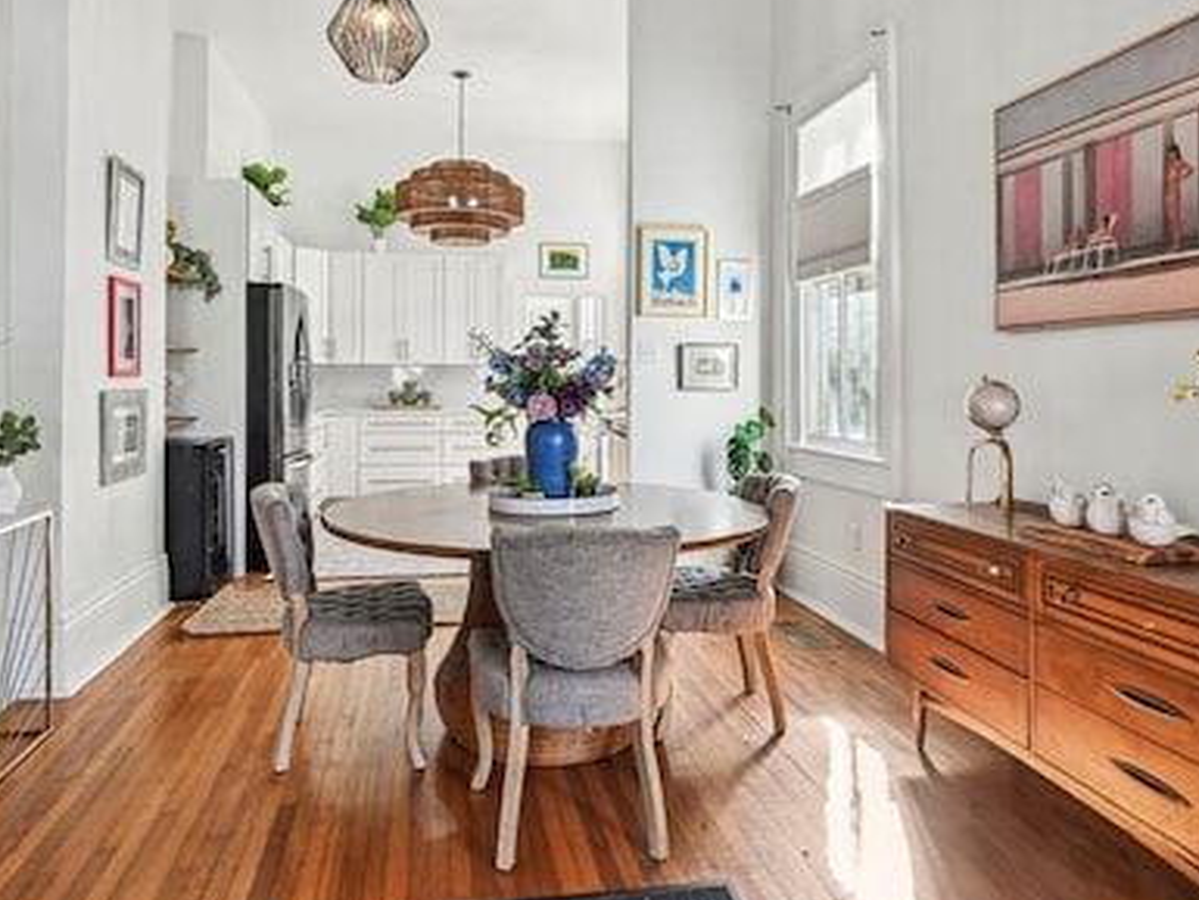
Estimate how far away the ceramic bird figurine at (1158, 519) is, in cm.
211.1
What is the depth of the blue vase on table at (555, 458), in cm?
295.5
